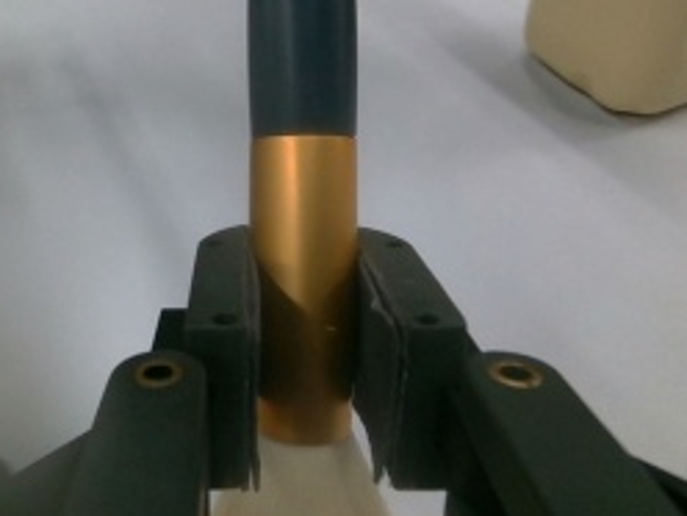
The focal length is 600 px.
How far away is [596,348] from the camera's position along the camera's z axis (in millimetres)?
212

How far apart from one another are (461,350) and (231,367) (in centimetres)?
2.7

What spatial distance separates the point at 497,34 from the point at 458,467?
0.973 feet

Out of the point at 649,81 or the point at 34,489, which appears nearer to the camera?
the point at 34,489

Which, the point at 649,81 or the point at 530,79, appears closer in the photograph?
the point at 649,81

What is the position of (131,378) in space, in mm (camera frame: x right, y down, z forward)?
(-23, 13, 62)

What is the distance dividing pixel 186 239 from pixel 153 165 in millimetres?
54

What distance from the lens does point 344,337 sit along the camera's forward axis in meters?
0.083

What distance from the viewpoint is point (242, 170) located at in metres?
0.273

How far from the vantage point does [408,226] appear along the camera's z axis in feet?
0.814

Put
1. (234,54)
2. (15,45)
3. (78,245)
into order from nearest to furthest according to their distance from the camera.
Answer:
(78,245), (234,54), (15,45)

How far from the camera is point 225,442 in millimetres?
70

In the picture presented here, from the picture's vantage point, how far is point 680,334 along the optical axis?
214 millimetres

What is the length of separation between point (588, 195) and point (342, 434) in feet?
0.650

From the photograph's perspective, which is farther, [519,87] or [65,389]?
[519,87]

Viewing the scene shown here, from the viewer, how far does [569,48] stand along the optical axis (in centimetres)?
28.2

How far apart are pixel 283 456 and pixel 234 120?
236 millimetres

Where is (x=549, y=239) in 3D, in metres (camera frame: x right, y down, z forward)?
(0.076, -0.007, 0.241)

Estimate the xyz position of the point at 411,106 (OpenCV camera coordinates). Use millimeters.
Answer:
(31, -72, 295)

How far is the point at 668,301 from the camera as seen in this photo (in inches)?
8.75

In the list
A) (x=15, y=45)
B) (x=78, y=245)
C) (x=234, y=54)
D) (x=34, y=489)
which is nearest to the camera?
(x=34, y=489)

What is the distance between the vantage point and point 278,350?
3.27 inches

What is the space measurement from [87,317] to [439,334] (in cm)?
19.1
